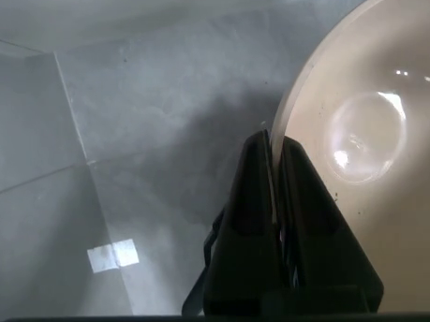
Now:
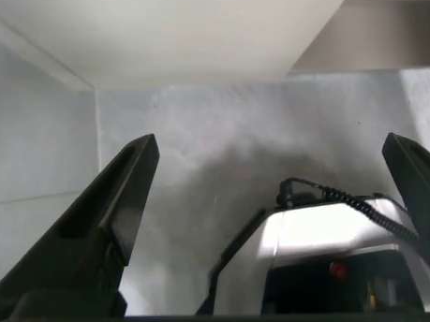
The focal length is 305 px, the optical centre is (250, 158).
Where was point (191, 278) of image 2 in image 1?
[198, 238]
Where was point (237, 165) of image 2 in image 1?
[228, 115]
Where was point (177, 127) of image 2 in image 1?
[154, 81]
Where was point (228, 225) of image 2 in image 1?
[228, 182]
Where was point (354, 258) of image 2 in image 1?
hidden
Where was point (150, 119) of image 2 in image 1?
[121, 76]
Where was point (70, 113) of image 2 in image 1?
[20, 86]
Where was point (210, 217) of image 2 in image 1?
[207, 176]
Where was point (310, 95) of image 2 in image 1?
[306, 18]
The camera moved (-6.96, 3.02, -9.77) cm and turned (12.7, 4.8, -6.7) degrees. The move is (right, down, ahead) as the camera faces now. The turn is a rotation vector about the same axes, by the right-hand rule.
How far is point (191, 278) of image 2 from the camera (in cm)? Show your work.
Match in image 1: (198, 238)
Lens distortion: small
Without the rotation = (198, 238) rotated by (-12.7, -4.8, 6.7) degrees = (151, 309)
Shift in x = 151 - 191 = -40 px
Pixels from centre = 151 - 250 = -99 px
Depth = (focal length * move right - pixels from centre * move ahead) / shift = (305 * (-6.96) - (-99) * (-9.77)) / (-40) = (-2122.8 - 967.23) / (-40) = -3090.03 / (-40) = 77.3 cm
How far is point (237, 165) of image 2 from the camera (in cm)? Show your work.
Match in image 1: (228, 115)
Lens distortion: small
Without the rotation = (228, 115) rotated by (-12.7, -4.8, 6.7) degrees = (204, 179)
Shift in x = 204 - 237 = -33 px
Pixels from centre = 204 - 250 = -46 px
Depth = (focal length * move right - pixels from centre * move ahead) / shift = (305 * (-6.96) - (-46) * (-9.77)) / (-33) = (-2122.8 - 449.42) / (-33) = -2572.22 / (-33) = 77.9 cm
